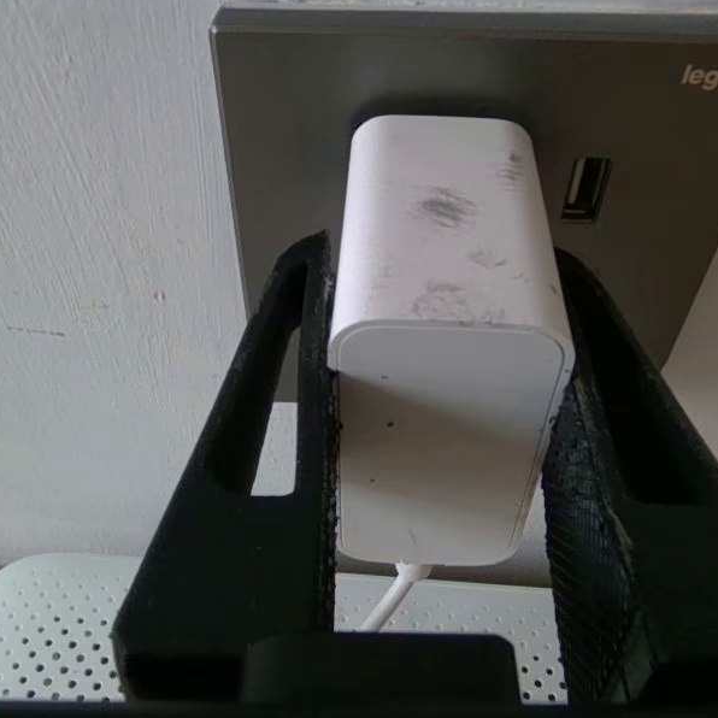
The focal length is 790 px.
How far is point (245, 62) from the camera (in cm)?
11.4
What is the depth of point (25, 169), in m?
0.141
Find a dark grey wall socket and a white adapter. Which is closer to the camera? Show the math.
Dark grey wall socket: at (674, 165), depth: about 12.5 cm
White adapter: at (447, 251), depth: about 10.2 cm
Comparison: 10.2 < 12.5
Closer: white adapter
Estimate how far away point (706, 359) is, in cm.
17.0
